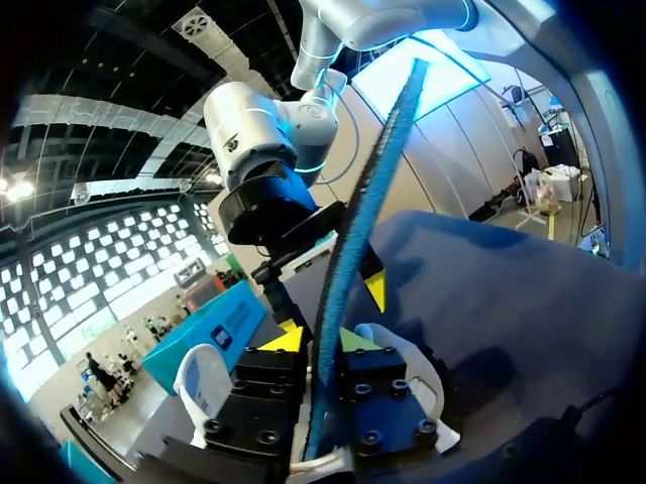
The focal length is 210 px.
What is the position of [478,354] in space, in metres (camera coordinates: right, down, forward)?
(0.153, 0.104, 0.145)

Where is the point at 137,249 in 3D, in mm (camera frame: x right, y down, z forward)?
(-6410, 87, 5406)

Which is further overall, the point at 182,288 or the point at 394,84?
the point at 182,288

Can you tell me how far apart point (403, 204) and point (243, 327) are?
184.1 centimetres

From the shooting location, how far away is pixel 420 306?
27.9 cm

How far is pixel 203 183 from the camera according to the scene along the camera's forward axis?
23.515ft

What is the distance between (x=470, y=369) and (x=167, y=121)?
260.75 inches

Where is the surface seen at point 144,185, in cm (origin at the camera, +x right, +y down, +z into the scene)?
(-614.8, -216.4, 530.5)

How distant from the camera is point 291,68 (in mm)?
4410

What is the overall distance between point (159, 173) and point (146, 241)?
7.980 feet

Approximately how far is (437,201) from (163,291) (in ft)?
26.065

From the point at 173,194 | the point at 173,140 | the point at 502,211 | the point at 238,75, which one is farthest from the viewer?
the point at 173,194

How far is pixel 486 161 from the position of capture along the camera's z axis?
65.71 inches

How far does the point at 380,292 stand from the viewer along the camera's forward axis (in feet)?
0.599

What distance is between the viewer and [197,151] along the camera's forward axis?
5.858 m

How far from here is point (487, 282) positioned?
0.715 ft

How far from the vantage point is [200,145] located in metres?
5.643

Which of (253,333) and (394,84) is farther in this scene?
(394,84)

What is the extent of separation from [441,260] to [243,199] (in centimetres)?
34.7

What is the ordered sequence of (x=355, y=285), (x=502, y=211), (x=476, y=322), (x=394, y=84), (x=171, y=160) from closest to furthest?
(x=476, y=322)
(x=355, y=285)
(x=394, y=84)
(x=502, y=211)
(x=171, y=160)

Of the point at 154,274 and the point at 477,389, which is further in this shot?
the point at 154,274

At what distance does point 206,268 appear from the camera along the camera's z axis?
3.377 m

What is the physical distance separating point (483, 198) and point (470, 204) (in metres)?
0.203
